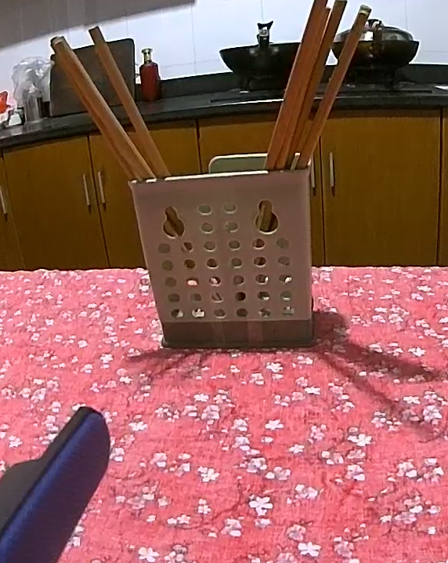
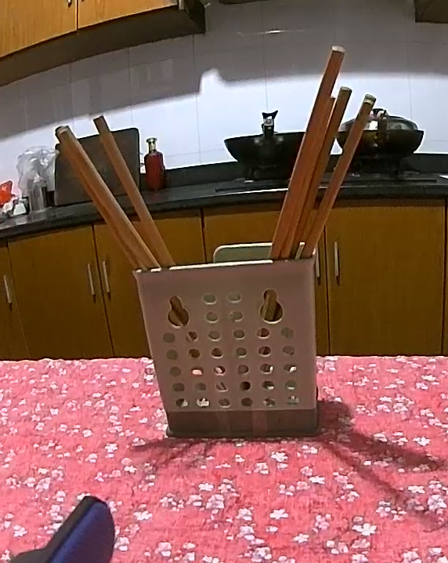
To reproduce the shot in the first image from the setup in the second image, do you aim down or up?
Down.
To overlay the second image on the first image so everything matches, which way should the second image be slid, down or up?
Up.
